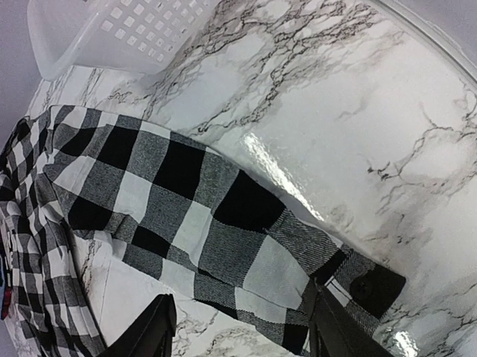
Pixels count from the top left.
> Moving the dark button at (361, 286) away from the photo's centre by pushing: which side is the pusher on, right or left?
left
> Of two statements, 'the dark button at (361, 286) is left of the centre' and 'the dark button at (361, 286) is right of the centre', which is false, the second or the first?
the first
